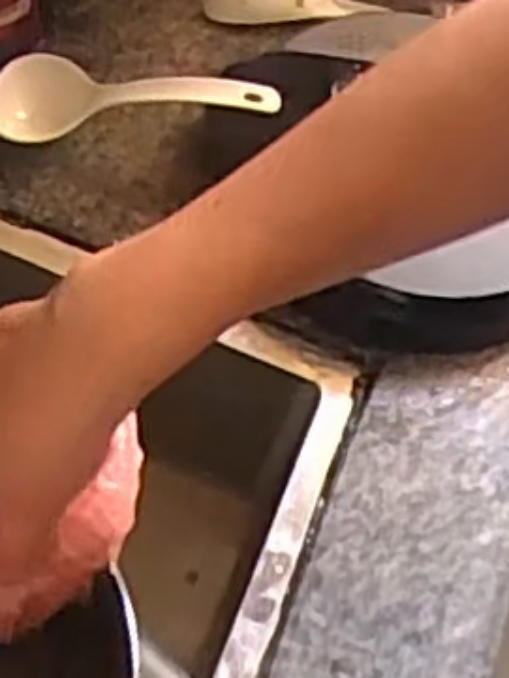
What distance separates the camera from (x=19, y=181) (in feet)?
2.38

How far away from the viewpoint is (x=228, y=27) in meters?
0.81

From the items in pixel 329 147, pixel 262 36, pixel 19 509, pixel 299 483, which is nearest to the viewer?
pixel 329 147

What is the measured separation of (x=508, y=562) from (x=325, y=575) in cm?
9.8

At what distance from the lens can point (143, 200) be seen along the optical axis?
738mm

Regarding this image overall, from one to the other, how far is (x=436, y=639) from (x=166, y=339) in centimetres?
29.6

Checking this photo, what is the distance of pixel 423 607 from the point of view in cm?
64.0

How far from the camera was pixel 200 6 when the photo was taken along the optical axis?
81.8 centimetres

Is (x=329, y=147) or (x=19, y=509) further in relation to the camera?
(x=19, y=509)

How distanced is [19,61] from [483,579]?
16.50 inches

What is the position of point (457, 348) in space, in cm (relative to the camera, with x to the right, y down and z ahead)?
(11.9, 0.4, 70.8)

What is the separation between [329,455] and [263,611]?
0.320ft

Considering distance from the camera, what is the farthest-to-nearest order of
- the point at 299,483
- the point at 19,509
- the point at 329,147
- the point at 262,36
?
the point at 262,36 > the point at 299,483 > the point at 19,509 > the point at 329,147

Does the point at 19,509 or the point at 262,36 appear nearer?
the point at 19,509

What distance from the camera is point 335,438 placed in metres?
0.69

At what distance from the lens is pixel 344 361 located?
27.69 inches

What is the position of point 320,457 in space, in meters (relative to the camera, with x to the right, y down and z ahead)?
(0.036, 0.065, 0.682)

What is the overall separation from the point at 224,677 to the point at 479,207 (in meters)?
0.31

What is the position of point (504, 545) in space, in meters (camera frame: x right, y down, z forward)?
(0.132, 0.108, 0.661)

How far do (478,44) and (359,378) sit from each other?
1.101ft

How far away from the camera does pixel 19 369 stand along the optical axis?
0.43 meters

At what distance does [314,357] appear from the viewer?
0.70 metres

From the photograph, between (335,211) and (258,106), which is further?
(258,106)
